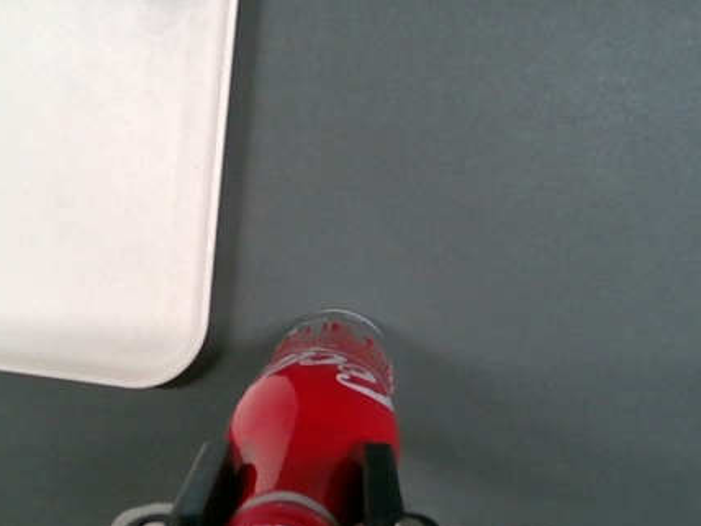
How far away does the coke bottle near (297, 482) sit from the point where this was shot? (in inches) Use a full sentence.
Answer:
Along the camera's viewing axis, the coke bottle near (297, 482) is 5.2 inches out.
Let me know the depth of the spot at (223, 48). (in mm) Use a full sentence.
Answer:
The camera sees the spot at (223, 48) at a depth of 279 millimeters.
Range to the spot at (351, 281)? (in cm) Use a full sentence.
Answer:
The depth of the spot at (351, 281) is 28.5 centimeters.
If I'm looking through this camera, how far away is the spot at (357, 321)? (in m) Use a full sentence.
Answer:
The camera is separated from the spot at (357, 321) by 0.272 meters.
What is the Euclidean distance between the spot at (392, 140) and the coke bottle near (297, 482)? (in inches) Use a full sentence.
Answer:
A string stretched from the spot at (392, 140) to the coke bottle near (297, 482) would measure 7.1 inches.
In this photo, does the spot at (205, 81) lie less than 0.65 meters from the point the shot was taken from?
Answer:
yes
